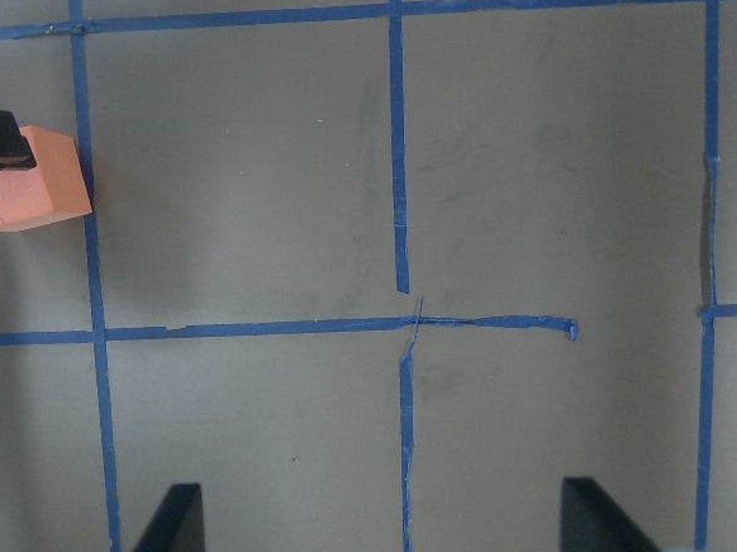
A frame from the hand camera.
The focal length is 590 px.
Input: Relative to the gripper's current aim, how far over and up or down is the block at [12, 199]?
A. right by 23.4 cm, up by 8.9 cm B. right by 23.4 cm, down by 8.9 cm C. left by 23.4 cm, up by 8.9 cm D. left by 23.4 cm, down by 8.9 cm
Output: C
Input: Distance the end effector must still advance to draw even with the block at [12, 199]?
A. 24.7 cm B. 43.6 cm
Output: A
